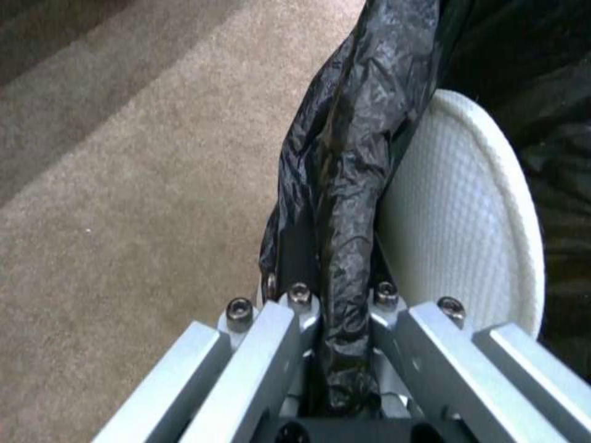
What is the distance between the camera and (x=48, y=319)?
327mm

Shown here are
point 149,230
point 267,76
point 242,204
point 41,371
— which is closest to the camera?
point 41,371

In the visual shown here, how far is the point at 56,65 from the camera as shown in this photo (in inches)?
17.27

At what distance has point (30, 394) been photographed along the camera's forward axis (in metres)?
0.30

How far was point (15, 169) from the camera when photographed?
0.38 metres

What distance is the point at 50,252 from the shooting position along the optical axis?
0.35 metres

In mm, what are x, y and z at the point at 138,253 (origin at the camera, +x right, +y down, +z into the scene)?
(-195, 30, 373)

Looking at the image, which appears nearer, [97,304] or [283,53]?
[97,304]

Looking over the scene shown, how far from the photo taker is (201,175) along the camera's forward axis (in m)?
0.43

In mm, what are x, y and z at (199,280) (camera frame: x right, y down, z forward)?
(-121, 56, 379)

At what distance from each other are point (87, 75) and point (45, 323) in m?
0.28

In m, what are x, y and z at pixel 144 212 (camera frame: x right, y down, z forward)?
(-0.198, -0.008, 0.393)

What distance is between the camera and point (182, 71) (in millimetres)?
488

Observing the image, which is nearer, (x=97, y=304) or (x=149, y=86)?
(x=97, y=304)

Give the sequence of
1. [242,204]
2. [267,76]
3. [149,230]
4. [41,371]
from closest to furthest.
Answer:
[41,371]
[149,230]
[242,204]
[267,76]

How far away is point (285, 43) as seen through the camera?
569mm

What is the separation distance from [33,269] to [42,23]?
0.31 metres

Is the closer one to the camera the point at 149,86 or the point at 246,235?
the point at 246,235

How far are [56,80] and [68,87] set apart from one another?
0.02m

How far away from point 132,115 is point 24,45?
0.577 feet

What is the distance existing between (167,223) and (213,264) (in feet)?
0.25

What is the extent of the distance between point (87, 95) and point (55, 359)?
0.911ft

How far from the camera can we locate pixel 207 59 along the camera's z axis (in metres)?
0.51
